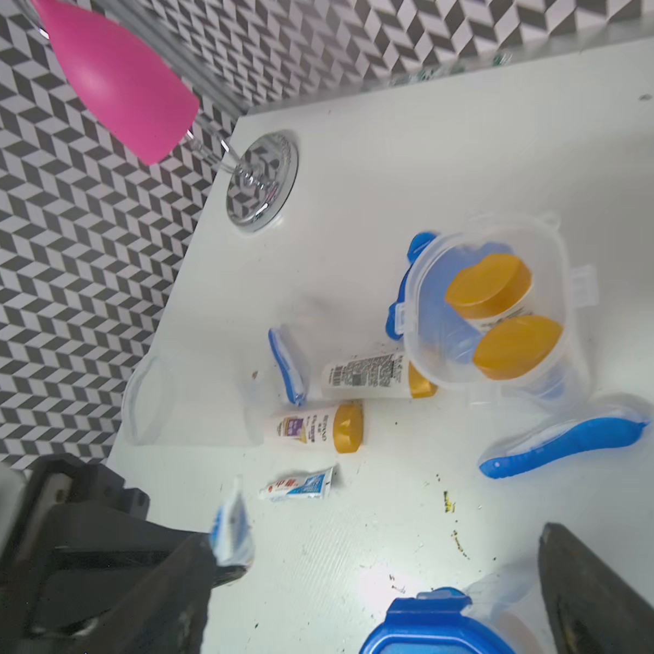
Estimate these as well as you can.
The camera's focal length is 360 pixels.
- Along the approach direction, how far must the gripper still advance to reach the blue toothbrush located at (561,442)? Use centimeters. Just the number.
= 12.9
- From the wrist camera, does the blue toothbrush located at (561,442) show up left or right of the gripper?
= right
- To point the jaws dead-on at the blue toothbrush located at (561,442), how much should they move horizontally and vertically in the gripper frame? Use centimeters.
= 13.6 to the right, then 7.6 down
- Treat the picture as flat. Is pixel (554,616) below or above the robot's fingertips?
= below
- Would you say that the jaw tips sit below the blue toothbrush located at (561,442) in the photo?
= yes
